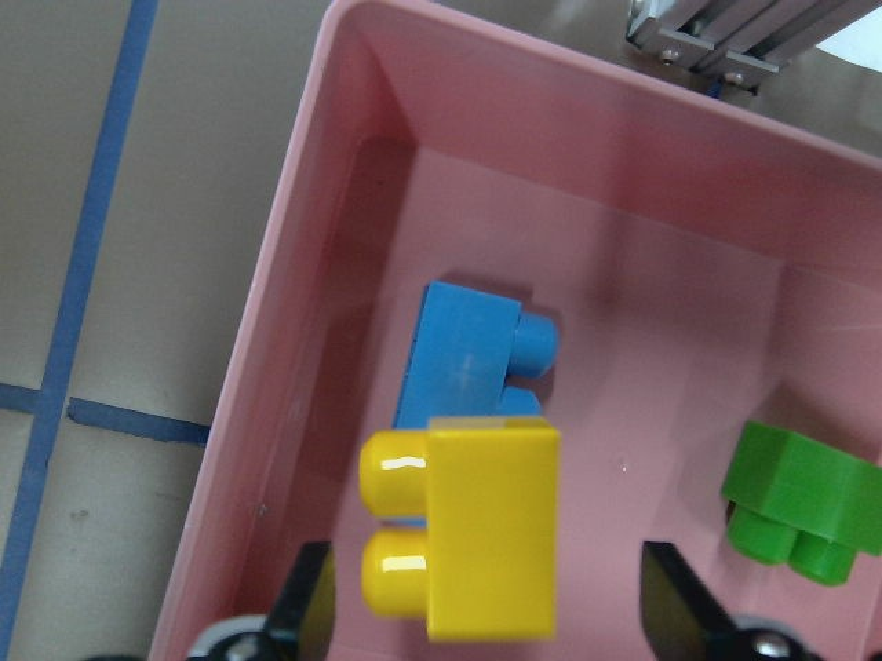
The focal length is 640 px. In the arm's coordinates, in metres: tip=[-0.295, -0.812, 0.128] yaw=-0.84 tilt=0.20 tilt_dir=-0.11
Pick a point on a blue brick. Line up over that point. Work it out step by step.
Blue brick: pixel (467, 351)
Spot straight below the gripper: (456, 504)
Error right in the image: about 0.010 m
Error up in the image: about 0.052 m
Image right, in the arm's axes = (cos(yaw), sin(yaw)) = (cos(-0.84), sin(-0.84)) = (0.667, -0.745)
Image up, in the arm's axes = (-sin(yaw), cos(yaw)) = (0.745, 0.667)
Move = error right * image right + error up * image up = 0.010 * (0.667, -0.745) + 0.052 * (0.745, 0.667) = (0.045, 0.027) m
Target = tip + move = (-0.295, -0.812) + (0.045, 0.027) = (-0.250, -0.785) m
Distance to move = sqrt(0.045^2 + 0.027^2) = 0.052 m
Lined up before moving (within 0.02 m)? 0.052 >= 0.02, so no
